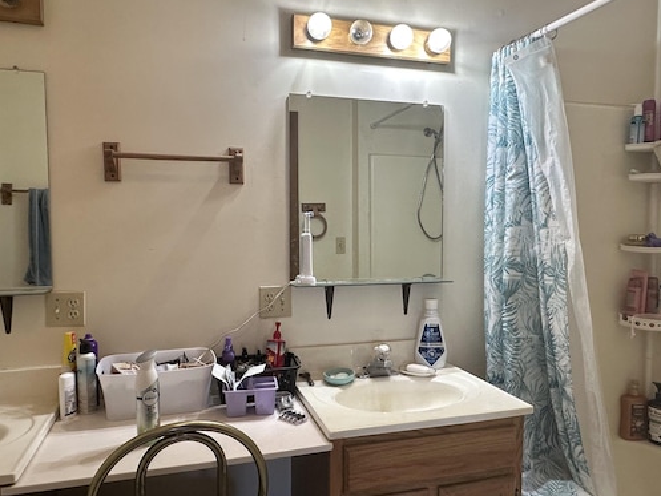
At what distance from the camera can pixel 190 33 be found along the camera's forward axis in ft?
5.61

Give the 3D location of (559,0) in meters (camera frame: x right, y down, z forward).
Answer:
(0.98, -1.06, 2.10)

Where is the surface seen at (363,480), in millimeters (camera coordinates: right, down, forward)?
(95, 663, 1386)

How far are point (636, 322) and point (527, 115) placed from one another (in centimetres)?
105

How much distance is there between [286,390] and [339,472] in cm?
38

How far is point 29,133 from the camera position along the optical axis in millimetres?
1594

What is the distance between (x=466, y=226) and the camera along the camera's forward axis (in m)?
2.03

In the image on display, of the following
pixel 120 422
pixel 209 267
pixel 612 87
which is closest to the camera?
pixel 120 422

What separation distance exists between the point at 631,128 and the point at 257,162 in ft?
5.44

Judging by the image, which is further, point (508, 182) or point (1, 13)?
point (508, 182)

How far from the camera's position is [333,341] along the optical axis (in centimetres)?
190

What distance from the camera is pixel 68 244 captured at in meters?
1.64

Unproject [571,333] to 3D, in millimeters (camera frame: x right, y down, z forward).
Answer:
(856, 303, 1727)

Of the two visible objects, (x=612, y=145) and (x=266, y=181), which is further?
(x=612, y=145)

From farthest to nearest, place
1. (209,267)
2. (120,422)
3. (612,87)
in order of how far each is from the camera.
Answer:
(612,87) → (209,267) → (120,422)

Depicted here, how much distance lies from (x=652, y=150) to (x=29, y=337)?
2558 mm

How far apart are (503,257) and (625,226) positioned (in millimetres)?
763

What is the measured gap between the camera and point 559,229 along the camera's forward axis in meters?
1.73

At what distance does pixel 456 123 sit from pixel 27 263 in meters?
1.65

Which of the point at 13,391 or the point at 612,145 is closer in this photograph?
the point at 13,391

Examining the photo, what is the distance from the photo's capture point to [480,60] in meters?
2.02

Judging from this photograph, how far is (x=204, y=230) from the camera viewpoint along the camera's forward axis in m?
1.75

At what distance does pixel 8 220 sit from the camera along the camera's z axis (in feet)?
5.21
